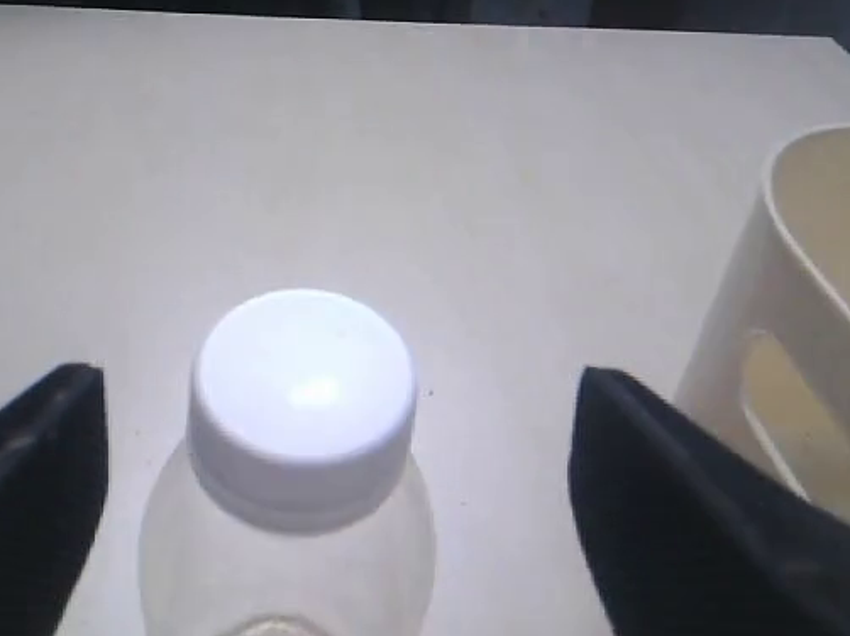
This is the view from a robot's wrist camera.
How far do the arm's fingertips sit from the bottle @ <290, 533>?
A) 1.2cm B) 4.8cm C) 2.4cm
C) 2.4cm
